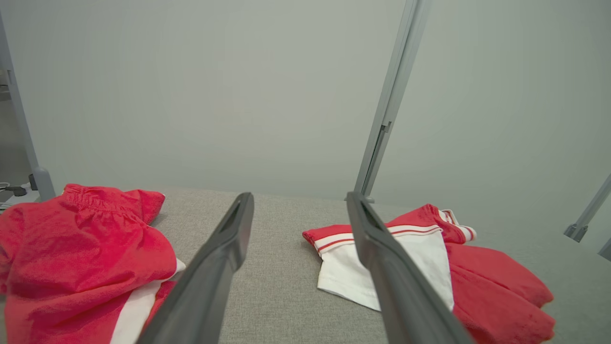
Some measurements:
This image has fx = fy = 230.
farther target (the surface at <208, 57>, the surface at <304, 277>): the surface at <208, 57>
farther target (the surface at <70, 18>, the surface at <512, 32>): the surface at <512, 32>
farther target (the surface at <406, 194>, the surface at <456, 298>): the surface at <406, 194>
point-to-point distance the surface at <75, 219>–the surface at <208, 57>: 0.493 m
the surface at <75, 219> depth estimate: 0.197 m
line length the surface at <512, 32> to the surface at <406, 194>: 0.564 m
